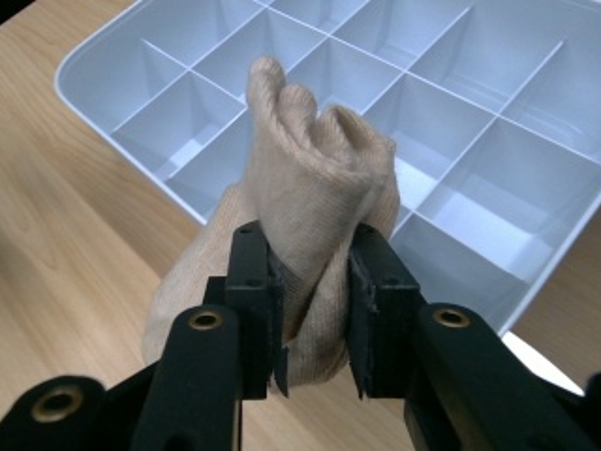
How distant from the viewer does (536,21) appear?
0.862ft

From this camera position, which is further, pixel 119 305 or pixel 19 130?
pixel 19 130

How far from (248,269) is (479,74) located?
0.975 ft

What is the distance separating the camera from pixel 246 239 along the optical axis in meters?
0.088

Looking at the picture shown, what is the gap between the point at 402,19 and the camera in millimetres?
324

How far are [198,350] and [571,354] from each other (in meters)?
0.240

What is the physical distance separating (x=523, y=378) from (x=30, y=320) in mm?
309

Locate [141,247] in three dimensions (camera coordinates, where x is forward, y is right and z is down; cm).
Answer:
(28.7, -11.5, 1.6)

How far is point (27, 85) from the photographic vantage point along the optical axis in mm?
384

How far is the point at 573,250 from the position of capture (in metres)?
0.255

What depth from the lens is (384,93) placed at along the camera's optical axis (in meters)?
0.256

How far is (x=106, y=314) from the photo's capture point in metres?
0.267

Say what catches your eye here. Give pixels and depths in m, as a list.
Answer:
- tray [96, 89]: 0.293 m
- sock [312, 173]: 0.080 m

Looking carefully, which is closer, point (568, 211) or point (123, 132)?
point (568, 211)

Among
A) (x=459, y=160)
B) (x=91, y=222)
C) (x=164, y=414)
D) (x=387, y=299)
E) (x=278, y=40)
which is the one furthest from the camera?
(x=278, y=40)

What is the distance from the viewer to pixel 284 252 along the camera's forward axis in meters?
0.088

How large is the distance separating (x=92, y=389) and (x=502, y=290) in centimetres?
20.0

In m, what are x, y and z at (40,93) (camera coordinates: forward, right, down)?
(0.376, -0.253, -0.129)
